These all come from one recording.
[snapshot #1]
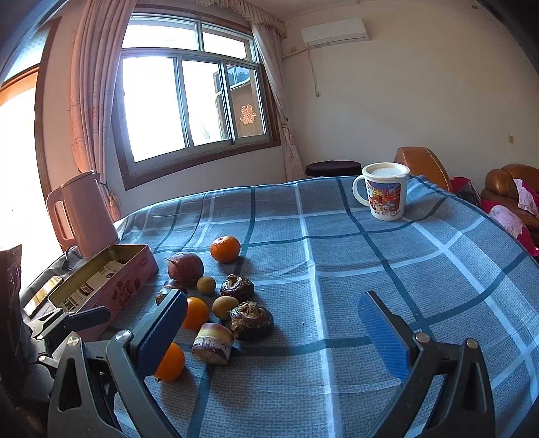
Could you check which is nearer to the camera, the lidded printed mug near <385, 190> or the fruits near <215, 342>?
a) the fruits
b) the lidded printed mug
a)
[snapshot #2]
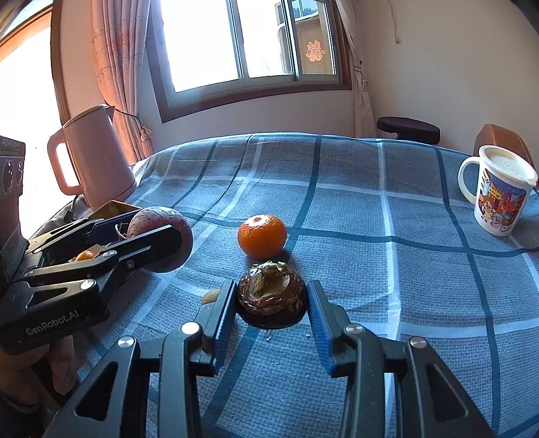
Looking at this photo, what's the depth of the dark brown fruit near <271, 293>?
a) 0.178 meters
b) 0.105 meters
b)
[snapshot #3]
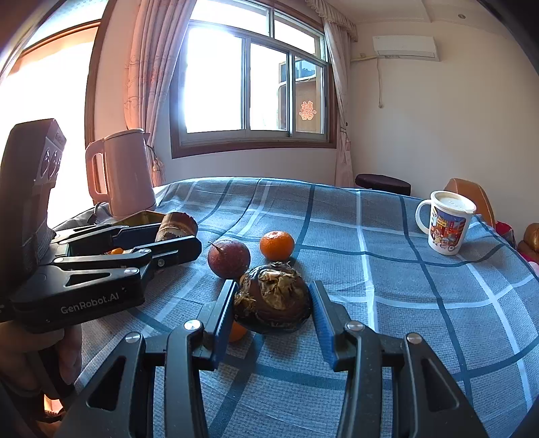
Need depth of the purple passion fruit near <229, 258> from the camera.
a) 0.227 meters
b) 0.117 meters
a)
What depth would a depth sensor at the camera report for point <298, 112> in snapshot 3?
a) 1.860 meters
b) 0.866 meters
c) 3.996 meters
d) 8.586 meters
a)
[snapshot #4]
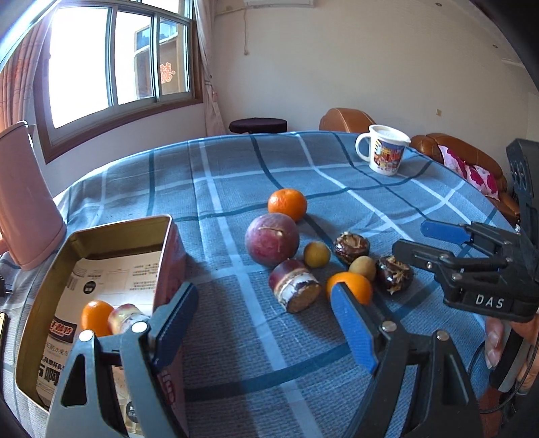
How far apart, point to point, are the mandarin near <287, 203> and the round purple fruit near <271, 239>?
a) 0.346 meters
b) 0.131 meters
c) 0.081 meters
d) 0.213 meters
c)
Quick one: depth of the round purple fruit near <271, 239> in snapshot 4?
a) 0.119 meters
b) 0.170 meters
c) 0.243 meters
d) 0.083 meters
b)
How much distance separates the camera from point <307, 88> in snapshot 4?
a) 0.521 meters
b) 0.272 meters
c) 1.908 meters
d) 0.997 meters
c)
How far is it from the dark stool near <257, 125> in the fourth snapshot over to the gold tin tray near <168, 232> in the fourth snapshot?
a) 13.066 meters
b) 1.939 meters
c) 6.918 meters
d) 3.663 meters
b)
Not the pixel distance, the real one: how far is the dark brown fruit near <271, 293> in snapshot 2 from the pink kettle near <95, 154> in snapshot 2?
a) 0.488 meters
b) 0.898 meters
a)
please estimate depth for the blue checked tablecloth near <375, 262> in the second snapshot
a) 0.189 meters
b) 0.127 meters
a)
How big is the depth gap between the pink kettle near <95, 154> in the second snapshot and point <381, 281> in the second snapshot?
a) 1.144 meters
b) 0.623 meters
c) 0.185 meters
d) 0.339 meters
c)
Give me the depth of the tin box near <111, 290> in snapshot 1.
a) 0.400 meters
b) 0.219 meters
b)
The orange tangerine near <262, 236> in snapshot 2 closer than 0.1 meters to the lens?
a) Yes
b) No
b)
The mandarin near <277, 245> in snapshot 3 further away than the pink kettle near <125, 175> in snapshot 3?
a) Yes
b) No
b)
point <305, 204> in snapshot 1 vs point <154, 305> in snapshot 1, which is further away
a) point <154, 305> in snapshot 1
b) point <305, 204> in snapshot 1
b)
